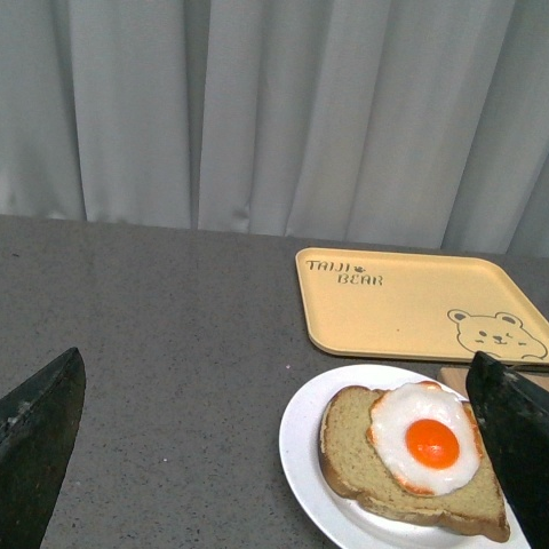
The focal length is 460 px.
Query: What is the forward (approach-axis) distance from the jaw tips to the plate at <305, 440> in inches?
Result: 8
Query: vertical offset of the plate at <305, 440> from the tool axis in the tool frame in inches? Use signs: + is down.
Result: 10
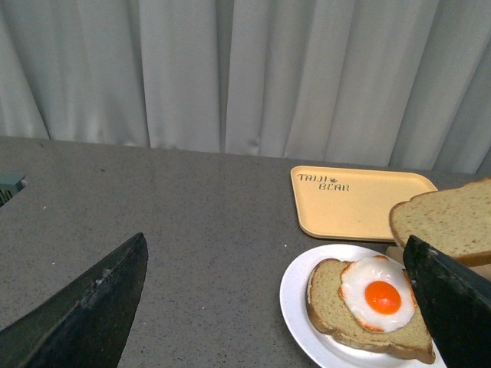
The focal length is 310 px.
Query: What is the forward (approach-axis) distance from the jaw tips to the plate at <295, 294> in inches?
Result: 8
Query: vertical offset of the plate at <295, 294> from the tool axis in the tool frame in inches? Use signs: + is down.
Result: 10
